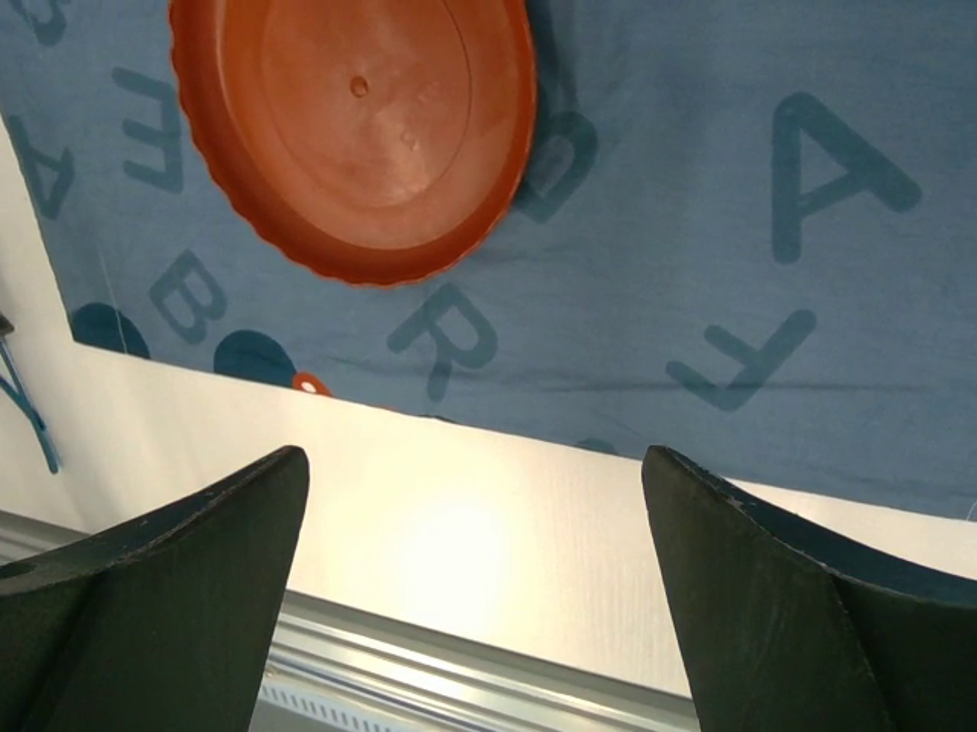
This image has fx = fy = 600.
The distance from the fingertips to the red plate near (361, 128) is 18.8 cm.
